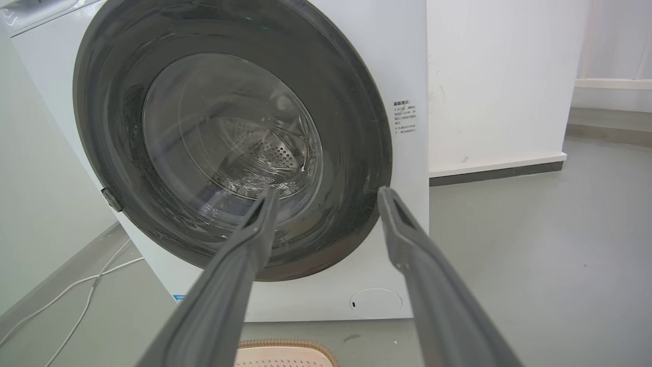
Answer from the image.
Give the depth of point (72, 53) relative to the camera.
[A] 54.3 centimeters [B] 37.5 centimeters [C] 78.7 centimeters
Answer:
B
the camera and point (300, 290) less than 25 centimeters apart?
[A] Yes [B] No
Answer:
B
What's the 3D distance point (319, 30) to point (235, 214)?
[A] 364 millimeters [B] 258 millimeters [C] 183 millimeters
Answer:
A
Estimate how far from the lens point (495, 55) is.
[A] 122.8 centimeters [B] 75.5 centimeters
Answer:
B
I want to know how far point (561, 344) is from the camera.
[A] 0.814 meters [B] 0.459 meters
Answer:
B
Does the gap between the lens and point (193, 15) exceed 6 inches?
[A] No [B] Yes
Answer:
B
